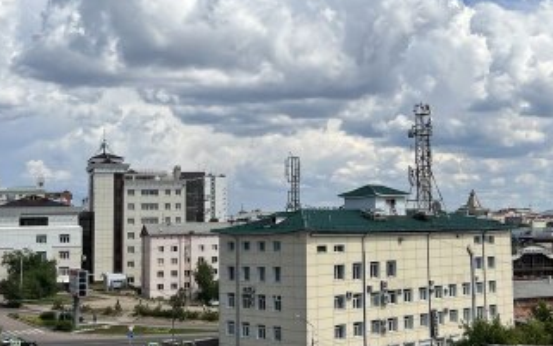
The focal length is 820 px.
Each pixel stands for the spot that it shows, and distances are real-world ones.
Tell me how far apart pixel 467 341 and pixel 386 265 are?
12.3m

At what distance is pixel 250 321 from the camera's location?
70426 mm

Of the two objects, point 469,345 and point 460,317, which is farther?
point 460,317

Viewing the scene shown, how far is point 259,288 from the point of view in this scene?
69999 millimetres

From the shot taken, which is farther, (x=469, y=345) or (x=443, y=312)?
(x=443, y=312)

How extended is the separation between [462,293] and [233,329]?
22.2 meters

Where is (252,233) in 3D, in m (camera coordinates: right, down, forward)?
(-1.97, 5.20, 71.00)

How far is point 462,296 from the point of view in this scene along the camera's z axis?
255ft

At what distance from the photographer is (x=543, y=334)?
66187 mm

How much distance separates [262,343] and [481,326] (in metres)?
18.2

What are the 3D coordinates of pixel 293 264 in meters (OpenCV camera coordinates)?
(1.45, 7.38, 66.44)

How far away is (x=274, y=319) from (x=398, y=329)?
11.6 meters

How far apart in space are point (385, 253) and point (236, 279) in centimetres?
1311

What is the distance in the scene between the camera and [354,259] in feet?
226

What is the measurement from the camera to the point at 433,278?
7516 centimetres

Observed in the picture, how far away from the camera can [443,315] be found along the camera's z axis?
75771 mm

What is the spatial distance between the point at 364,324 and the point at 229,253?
537 inches

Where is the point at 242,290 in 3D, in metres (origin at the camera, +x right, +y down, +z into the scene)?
(-2.86, 10.13, 71.83)

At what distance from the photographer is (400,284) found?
7224 cm

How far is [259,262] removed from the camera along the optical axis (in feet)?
231
